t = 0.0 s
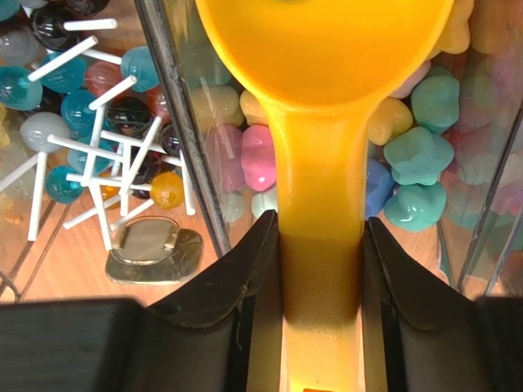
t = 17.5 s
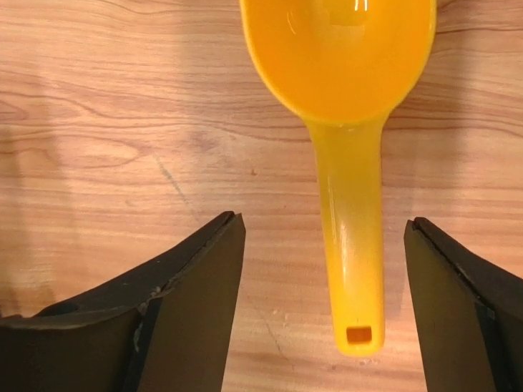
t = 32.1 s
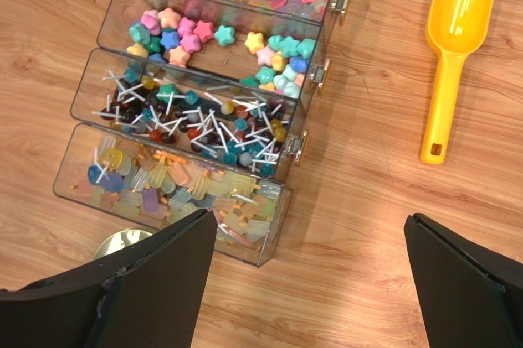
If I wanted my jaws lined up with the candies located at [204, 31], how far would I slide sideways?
Left: 4.8 inches.
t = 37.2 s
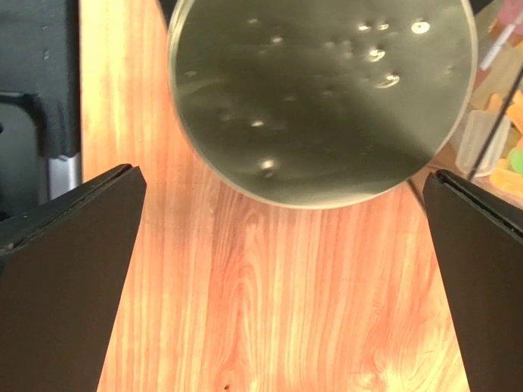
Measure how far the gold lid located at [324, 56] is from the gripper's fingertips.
1.7 inches.
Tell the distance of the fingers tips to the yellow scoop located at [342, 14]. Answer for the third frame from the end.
2.8 inches.
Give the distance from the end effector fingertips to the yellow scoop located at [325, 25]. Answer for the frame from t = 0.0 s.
2.7 inches.
